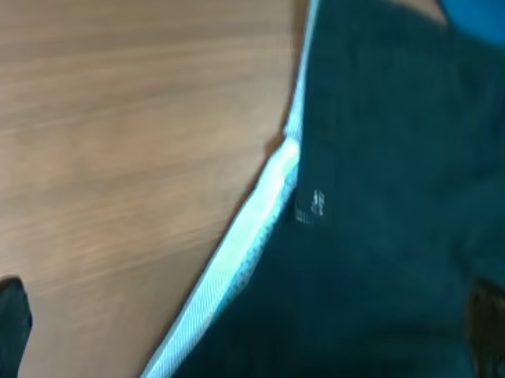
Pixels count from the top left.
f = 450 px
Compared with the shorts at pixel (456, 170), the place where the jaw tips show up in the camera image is lower.
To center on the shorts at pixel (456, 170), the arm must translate right.
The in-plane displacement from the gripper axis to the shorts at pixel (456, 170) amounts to 0.206 m to the right and 0.150 m down.
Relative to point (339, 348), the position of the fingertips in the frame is higher.
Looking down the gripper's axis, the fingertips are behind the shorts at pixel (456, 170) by 0.319 m.
